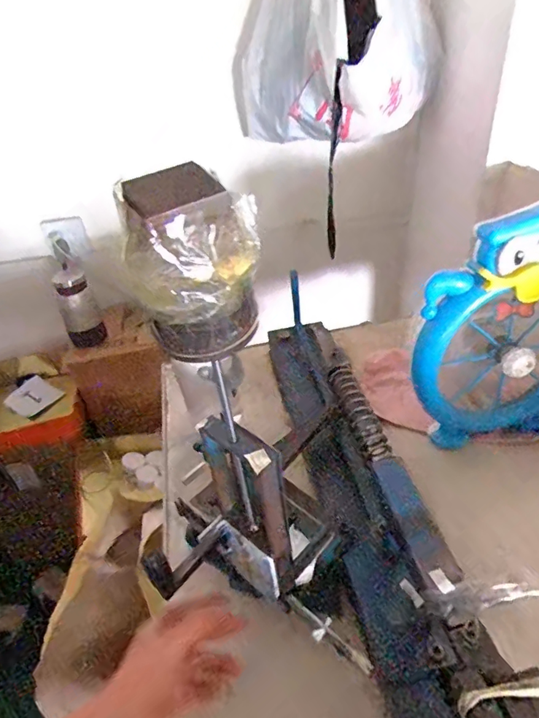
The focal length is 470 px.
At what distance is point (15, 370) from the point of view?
1.22 meters

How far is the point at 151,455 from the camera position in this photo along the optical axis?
1.12 m

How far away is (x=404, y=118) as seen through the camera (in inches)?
33.96

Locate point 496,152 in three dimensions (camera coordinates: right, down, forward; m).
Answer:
(0.373, -0.339, 0.778)

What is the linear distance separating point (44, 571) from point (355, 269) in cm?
110.0

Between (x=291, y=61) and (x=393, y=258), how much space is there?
61.2 centimetres

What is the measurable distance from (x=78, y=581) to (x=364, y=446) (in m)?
0.40

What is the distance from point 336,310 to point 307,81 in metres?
0.61

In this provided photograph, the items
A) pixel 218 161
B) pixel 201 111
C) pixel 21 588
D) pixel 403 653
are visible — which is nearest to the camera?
pixel 403 653

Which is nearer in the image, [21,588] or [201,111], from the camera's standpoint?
[201,111]

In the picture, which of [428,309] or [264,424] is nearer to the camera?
[428,309]

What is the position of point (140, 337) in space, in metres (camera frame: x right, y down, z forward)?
(-0.297, -0.049, 1.090)

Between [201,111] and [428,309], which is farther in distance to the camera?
[201,111]

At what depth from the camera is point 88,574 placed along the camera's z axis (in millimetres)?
607

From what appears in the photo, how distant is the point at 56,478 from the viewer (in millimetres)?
1114

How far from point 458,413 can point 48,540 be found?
1.02m

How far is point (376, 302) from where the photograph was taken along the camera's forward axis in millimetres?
1282

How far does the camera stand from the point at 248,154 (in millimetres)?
1064

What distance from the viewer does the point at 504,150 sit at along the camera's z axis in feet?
2.55

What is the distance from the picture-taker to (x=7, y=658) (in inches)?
45.02

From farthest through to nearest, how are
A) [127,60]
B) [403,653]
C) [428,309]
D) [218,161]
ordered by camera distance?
[218,161] > [127,60] > [428,309] > [403,653]

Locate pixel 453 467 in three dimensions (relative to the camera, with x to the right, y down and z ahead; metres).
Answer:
(0.248, 0.146, 0.640)

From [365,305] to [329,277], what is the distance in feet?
0.40
